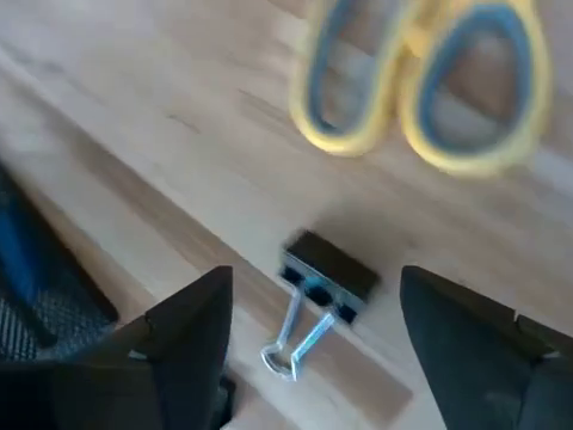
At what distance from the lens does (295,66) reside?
0.145 meters

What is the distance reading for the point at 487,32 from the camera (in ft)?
0.383

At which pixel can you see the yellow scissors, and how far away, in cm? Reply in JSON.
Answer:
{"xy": [424, 90], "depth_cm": 12.0}

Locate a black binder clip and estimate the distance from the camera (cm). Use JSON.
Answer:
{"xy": [325, 282], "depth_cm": 13.3}

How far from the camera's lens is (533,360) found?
0.192 ft

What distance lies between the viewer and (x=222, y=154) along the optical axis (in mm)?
163

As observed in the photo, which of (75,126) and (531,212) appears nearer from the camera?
(531,212)

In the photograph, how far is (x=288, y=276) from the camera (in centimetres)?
14.6

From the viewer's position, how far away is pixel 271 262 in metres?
0.159

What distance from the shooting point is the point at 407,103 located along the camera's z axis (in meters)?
0.123

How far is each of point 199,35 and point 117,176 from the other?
0.255 ft

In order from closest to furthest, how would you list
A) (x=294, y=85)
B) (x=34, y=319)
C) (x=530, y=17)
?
(x=530, y=17) → (x=294, y=85) → (x=34, y=319)

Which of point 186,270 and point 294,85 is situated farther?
point 186,270

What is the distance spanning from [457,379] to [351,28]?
0.377 feet

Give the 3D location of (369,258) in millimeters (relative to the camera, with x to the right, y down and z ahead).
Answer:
(31, 16, 142)

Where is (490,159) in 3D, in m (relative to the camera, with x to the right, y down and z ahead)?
(0.065, -0.018, 0.122)

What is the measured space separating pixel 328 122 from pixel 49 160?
157 mm

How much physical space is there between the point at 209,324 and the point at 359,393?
3.73 inches

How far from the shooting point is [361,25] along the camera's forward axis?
0.134 metres
